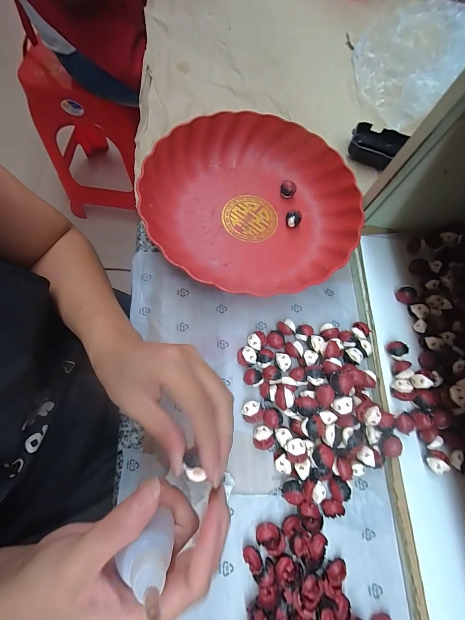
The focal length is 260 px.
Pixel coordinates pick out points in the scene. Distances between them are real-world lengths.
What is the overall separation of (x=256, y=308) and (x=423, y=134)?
20.9 cm

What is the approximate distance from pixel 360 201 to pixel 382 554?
0.34 metres

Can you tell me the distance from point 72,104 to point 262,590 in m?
1.02

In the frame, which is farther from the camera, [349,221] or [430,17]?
[430,17]

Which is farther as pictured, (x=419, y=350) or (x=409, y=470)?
(x=419, y=350)

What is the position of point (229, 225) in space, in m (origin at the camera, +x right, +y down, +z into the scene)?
(-0.004, -0.106, 0.325)

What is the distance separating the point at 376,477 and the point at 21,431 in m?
0.32

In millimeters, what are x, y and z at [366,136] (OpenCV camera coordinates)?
(196, -253, 379)

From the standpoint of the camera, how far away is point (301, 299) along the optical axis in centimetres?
29.9

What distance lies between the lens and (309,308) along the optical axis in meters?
0.30

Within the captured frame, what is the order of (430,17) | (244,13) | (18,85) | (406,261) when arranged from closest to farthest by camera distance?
(406,261), (430,17), (244,13), (18,85)

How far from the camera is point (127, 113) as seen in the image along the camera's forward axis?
2.326ft

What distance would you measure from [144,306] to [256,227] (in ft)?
0.55

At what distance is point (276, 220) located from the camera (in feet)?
1.09

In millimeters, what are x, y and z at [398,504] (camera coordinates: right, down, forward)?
(148, 173, 231)

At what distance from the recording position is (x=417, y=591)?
0.21 meters

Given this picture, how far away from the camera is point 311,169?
0.34m

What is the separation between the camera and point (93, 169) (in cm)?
123.8

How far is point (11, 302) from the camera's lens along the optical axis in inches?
7.58

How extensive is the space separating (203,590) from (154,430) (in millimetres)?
84

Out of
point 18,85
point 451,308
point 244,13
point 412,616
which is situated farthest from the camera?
point 18,85

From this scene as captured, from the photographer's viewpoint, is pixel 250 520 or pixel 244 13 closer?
pixel 250 520

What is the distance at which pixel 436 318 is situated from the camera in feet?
0.94
